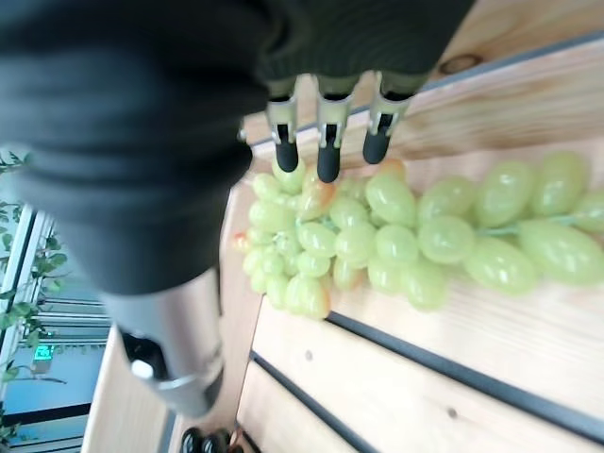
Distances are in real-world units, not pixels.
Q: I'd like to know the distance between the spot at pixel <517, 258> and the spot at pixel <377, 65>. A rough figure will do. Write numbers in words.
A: one hundred eight millimetres
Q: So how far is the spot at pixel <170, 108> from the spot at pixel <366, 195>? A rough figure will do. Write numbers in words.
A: one hundred forty-two millimetres
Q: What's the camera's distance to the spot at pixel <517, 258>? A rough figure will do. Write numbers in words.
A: one hundred twenty-seven millimetres
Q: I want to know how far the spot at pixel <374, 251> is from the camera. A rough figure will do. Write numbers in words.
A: one hundred seventy-one millimetres
